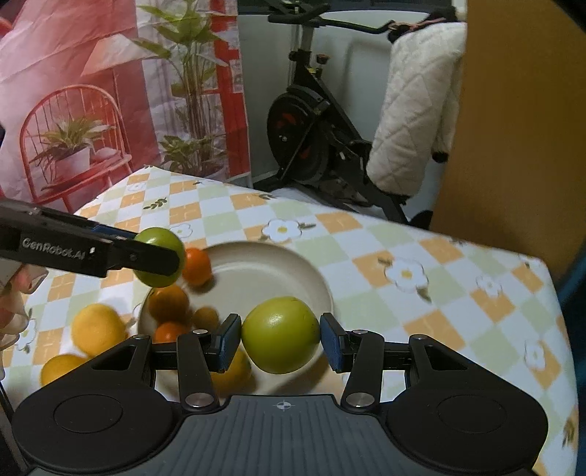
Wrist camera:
- How far off is the surface at <91, 162> from whoever took this picture (m)? Tell me briefly.
- 0.776 m.
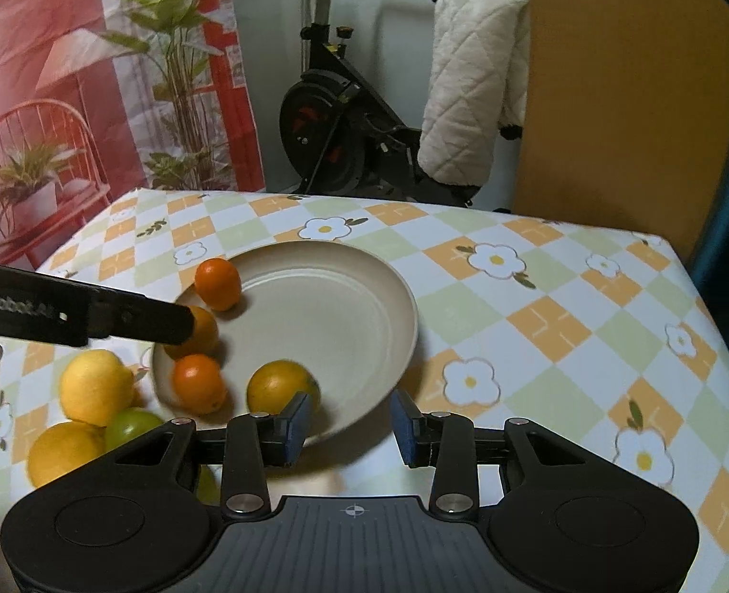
- How far off is the surface at <545, 382> from whoever took this picture (m)? Tell me briefly.
- 0.219 m.
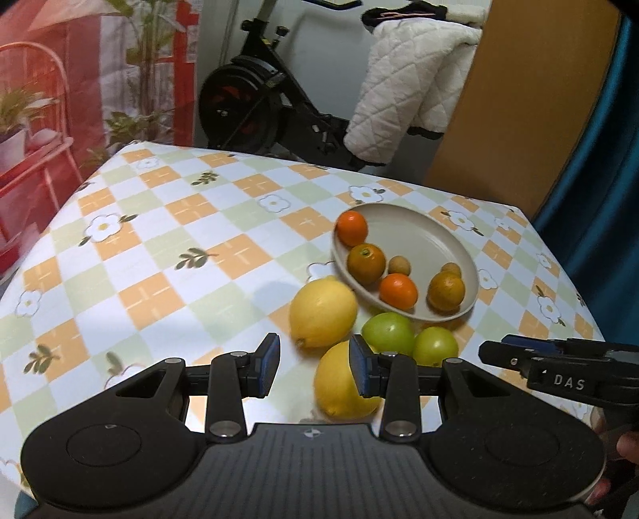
- How far off is the surface at <506, 200> from whoever took this picture (m)? Tell me briefly.
- 0.633 m.
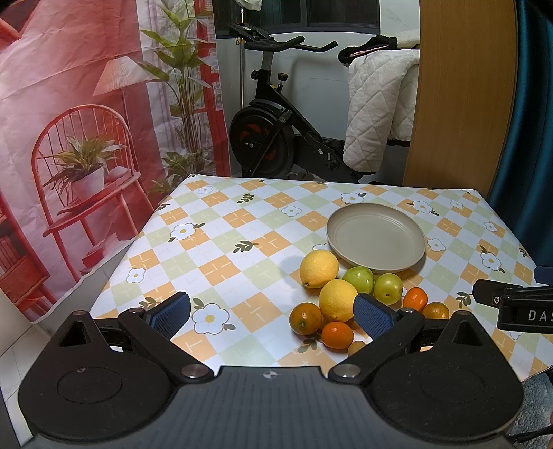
- How far off is the surface at <410, 170> from whoever took this picture (m)? Tell me briefly.
- 0.758 m.
